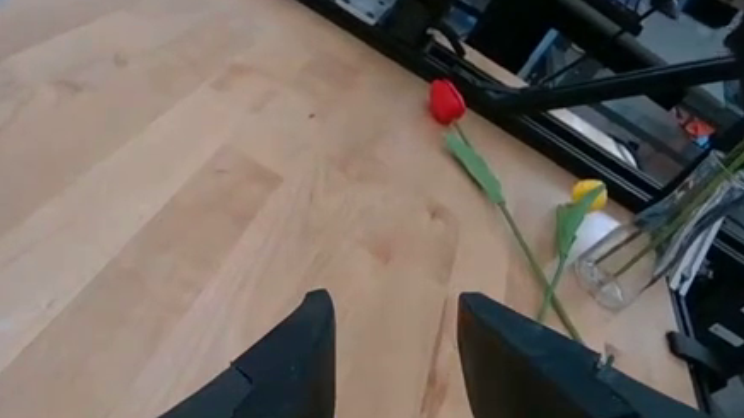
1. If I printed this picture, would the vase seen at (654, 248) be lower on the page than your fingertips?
no
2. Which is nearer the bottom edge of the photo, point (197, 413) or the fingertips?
point (197, 413)
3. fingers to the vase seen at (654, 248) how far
42.7 centimetres
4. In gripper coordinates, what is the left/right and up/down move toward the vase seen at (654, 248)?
right by 24.8 centimetres, then down by 11.5 centimetres
